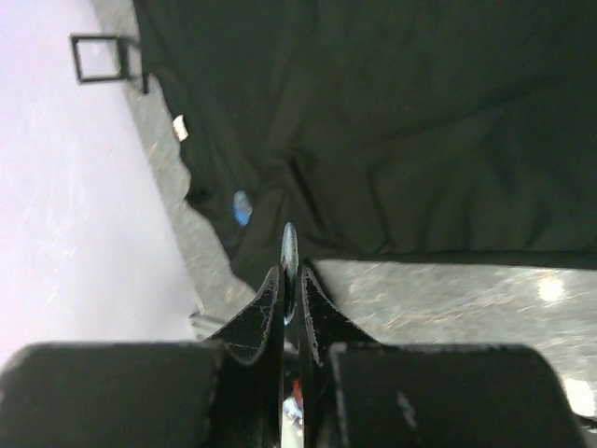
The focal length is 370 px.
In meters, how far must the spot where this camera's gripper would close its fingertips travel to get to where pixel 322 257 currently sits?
0.226

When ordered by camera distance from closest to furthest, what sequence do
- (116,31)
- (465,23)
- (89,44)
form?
(465,23) → (116,31) → (89,44)

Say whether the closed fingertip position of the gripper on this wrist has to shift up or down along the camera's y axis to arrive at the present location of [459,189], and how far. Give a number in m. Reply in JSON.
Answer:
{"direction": "up", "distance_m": 0.046}

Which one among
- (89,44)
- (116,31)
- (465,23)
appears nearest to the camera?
(465,23)

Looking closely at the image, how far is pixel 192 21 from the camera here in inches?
16.45

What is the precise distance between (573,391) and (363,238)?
187 mm

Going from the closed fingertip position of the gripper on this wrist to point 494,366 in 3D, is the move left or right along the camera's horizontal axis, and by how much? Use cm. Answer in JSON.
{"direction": "right", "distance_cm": 2.0}

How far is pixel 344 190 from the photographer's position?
335 millimetres

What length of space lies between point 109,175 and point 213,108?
1.097 ft

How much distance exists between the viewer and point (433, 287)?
0.995 ft

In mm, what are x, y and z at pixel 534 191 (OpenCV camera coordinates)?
(147, -20, 223)

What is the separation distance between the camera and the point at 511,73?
21.2cm

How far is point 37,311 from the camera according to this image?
59.1cm

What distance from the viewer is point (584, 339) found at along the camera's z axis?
23.2 cm

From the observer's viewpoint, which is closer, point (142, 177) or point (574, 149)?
point (574, 149)

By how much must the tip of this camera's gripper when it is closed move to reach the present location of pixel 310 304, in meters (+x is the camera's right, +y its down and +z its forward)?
(0.006, 0.002, -0.047)

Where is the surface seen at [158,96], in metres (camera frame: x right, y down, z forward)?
(-0.210, -0.194, 0.549)

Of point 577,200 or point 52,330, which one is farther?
point 52,330

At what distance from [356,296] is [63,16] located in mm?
703

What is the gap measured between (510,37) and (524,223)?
0.112m

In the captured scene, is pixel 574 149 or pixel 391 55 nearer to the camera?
pixel 574 149

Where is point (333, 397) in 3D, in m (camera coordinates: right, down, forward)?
(0.004, 0.019, 0.041)

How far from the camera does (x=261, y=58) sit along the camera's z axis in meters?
0.356

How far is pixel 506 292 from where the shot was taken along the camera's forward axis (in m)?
0.258

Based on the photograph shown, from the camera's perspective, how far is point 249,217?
455 millimetres

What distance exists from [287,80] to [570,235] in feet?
0.836

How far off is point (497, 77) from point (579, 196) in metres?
0.084
